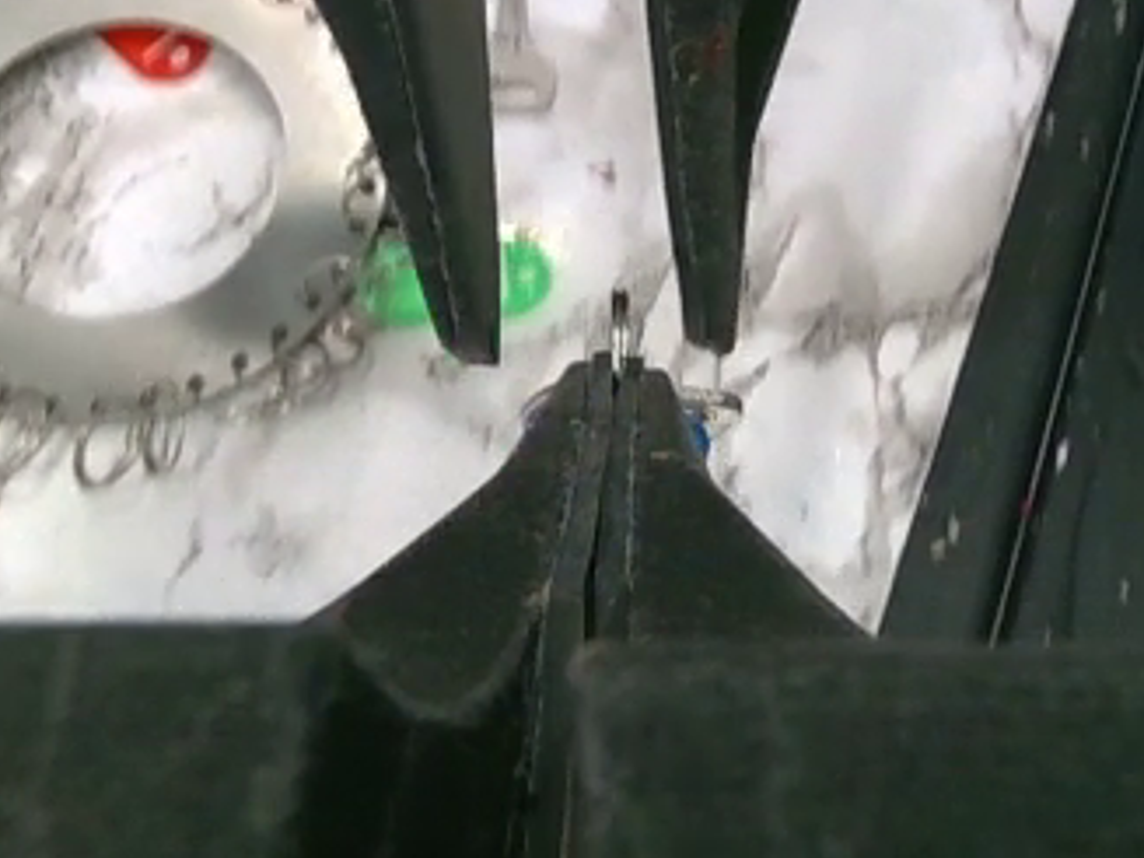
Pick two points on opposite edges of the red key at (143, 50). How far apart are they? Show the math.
Actual size ≈ 2.8 cm
Edges: (101, 40), (199, 64)
Size in the image = √((199 − 101)² + (64 − 40)²) = 101 px
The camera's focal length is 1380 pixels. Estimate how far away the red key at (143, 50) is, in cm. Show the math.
Distance from the camera = focal length × actual size ÷ size in the image = 1380 × 2.8 ÷ 101 = 38.3 cm
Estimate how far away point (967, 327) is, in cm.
36.9
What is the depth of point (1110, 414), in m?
0.363
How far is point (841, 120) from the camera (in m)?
0.393
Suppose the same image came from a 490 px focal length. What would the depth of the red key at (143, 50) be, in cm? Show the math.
Distance from the camera = focal length × actual size ÷ size in the image = 490 × 2.8 ÷ 101 = 13.6 cm
